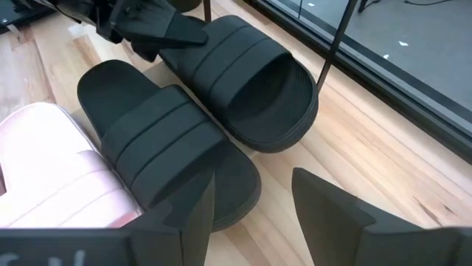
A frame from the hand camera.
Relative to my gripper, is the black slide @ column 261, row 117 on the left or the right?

Right.

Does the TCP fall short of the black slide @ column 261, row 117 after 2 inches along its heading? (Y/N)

Y.

